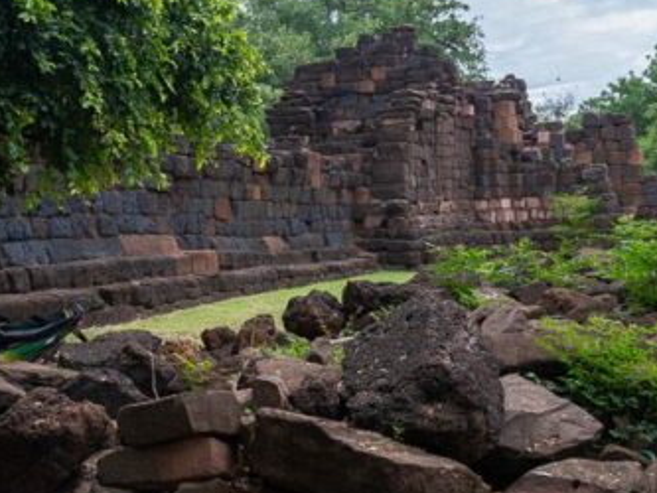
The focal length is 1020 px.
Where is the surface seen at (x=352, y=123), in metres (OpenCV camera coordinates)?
(0.51, -2.67, 22.45)

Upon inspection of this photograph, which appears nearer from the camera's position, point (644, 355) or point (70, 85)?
point (644, 355)

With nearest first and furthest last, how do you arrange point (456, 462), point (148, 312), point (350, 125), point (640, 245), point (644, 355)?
point (456, 462), point (644, 355), point (640, 245), point (148, 312), point (350, 125)

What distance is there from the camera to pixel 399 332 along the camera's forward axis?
14.0 ft

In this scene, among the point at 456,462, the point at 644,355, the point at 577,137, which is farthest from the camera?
the point at 577,137

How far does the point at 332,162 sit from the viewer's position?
65.1 feet

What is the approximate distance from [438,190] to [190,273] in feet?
30.2

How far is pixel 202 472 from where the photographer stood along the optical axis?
3920 mm

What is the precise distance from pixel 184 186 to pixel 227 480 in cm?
1115

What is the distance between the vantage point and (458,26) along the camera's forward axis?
4360 cm

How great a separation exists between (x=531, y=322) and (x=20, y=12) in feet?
13.3

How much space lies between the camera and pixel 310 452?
3.63 m

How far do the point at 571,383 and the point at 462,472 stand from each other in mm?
1465

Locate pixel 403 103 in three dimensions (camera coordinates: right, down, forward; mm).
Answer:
(1553, -2967, 21602)

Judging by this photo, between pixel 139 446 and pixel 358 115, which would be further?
pixel 358 115

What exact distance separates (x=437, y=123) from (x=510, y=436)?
63.0ft

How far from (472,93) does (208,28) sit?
58.2 feet

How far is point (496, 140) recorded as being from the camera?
2514cm

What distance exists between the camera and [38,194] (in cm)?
929

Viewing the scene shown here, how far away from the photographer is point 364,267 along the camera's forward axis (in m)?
19.2

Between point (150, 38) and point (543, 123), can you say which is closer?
point (150, 38)

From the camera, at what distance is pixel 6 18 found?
7.29 metres

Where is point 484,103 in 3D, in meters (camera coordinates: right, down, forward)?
(3.86, -3.54, 25.88)
